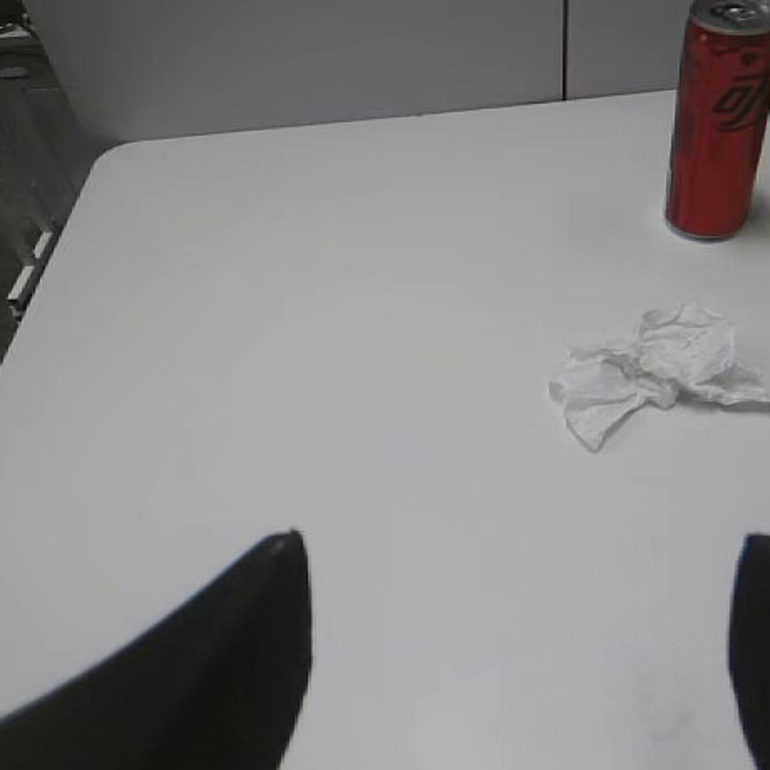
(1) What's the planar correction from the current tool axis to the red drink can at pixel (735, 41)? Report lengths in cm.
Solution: 12.1 cm right, 8.6 cm up
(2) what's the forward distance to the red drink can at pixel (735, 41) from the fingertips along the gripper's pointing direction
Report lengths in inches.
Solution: 15.1 in
